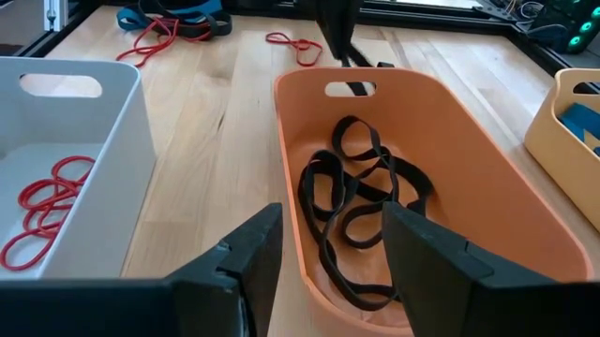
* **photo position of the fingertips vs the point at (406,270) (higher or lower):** Higher
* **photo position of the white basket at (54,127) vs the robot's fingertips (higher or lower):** Higher
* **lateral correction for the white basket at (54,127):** Left by 220 millimeters
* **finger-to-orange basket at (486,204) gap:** 155 millimeters
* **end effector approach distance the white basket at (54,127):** 159 millimeters
